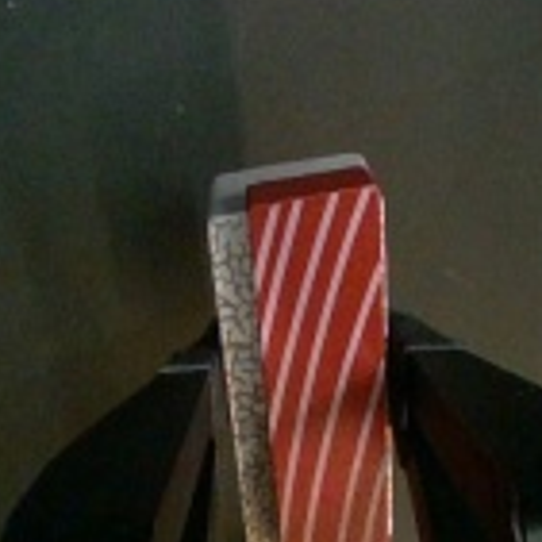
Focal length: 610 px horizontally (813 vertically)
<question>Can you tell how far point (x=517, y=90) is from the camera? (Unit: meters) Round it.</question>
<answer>approx. 0.17 m</answer>
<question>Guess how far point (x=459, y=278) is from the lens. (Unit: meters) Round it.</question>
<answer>approx. 0.18 m</answer>
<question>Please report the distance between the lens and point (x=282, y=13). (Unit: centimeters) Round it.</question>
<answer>approx. 15 cm</answer>
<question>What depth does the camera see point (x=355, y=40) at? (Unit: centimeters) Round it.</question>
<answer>approx. 16 cm</answer>
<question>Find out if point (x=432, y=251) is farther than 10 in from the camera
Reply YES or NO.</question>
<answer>NO</answer>
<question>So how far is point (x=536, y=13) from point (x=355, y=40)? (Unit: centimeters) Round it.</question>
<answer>approx. 5 cm</answer>
